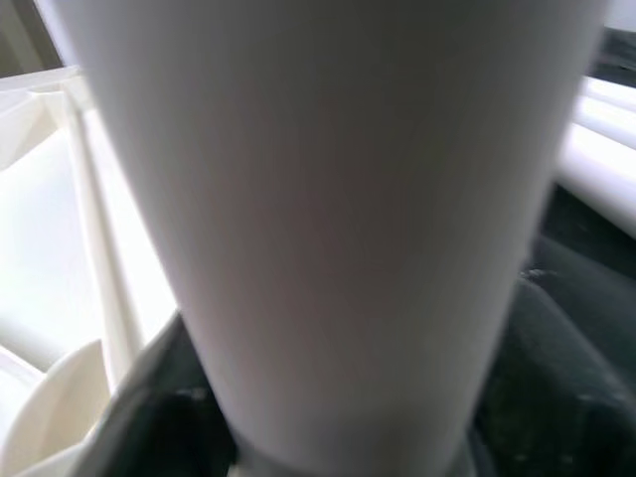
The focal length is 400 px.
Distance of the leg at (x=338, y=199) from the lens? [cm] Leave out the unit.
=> 4.7
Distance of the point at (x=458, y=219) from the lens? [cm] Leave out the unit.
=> 4.9
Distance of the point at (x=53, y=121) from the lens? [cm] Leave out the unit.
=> 33.3
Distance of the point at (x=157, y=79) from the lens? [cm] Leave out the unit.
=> 4.5
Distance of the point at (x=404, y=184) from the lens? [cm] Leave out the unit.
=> 4.7
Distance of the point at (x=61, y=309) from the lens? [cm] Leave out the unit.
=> 15.2
